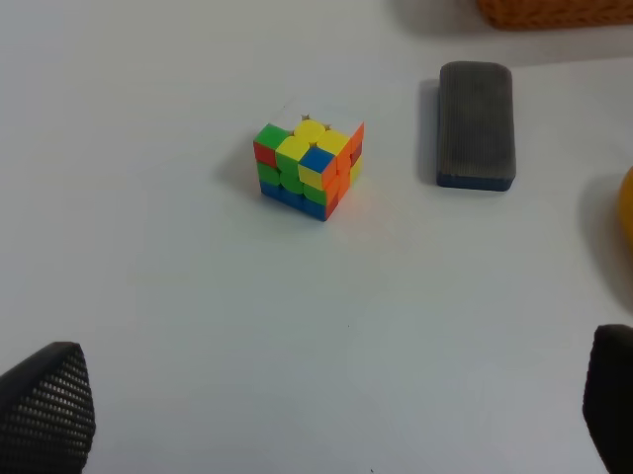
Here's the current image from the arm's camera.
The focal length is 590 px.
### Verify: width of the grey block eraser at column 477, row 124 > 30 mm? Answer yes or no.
Yes

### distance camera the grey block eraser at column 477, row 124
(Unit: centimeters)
Roughly 38.5 cm

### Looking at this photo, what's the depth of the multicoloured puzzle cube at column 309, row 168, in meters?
Roughly 0.326 m

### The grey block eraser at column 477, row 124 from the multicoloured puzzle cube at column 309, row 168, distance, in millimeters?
Roughly 128 mm

